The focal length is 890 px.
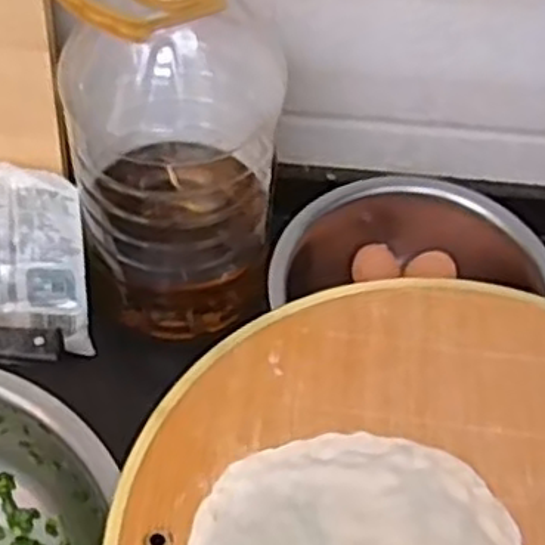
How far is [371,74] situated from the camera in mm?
762

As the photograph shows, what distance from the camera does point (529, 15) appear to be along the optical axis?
2.348 feet

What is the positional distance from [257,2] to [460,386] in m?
0.325

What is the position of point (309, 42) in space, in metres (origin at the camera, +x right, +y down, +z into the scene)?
(0.028, -0.179, 0.733)

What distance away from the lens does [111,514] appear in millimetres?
575

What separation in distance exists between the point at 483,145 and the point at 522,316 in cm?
18.9

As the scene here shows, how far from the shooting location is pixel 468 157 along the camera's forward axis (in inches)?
32.44

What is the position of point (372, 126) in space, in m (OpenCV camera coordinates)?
(0.086, -0.125, 0.805)

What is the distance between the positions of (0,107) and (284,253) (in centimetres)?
25.0

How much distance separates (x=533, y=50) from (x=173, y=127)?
318 mm

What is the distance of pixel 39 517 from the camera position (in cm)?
67.2

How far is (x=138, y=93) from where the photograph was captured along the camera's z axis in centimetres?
59.2

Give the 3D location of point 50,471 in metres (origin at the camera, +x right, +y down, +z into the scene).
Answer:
(-0.169, 0.152, 0.659)

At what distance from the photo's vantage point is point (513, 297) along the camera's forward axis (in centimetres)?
70.0

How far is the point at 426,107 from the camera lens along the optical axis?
789 millimetres

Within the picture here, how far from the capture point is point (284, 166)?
0.837 m
